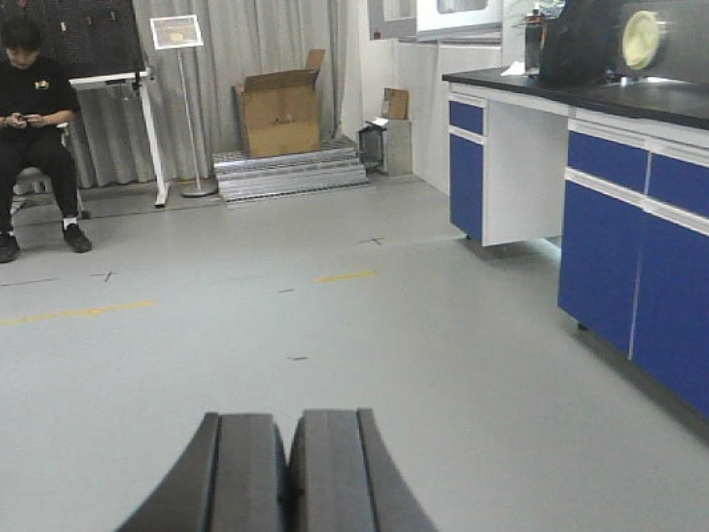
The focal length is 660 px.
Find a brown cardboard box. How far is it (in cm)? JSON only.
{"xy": [277, 103], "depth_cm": 434.0}
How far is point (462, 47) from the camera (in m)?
3.403
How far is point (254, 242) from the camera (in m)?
3.386
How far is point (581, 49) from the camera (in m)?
1.988
